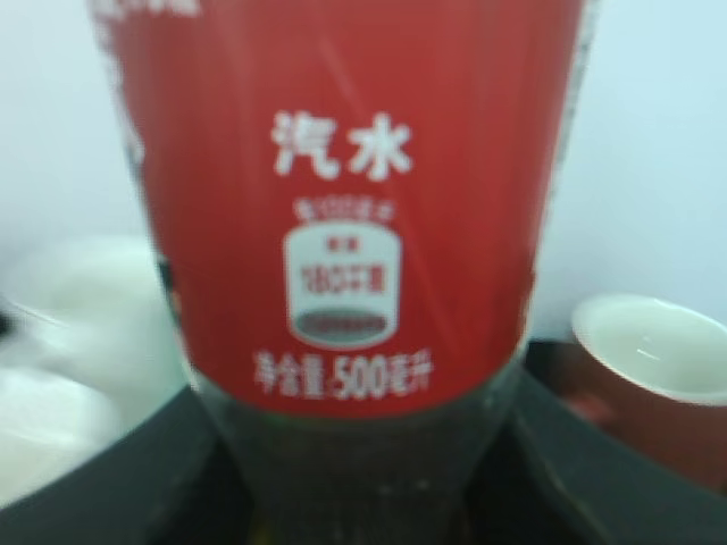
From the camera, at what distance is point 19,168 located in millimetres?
405

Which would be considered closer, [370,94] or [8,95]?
[370,94]

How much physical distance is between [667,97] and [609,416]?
198 millimetres

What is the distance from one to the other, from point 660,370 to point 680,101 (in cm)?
16.3

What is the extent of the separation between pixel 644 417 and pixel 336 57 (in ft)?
0.850

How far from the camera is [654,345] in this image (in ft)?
1.033

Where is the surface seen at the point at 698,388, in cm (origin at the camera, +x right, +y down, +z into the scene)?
(17.1, 7.1, 29.0)

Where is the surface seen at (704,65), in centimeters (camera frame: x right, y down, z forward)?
(20.2, -11.1, 33.4)

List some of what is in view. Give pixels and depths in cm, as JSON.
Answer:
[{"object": "reddish-brown mug", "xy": [659, 376], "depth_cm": 30.3}]

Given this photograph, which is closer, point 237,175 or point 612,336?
point 237,175

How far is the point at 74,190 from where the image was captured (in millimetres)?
414

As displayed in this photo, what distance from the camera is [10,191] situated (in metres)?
0.413

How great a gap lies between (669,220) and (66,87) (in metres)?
0.418

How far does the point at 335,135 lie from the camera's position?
0.052 metres

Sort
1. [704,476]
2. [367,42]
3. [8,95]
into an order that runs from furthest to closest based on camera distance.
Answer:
[8,95] → [704,476] → [367,42]

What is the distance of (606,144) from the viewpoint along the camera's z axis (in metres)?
0.355

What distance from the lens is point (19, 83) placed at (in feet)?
1.255

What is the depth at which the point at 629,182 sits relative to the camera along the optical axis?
0.365 metres
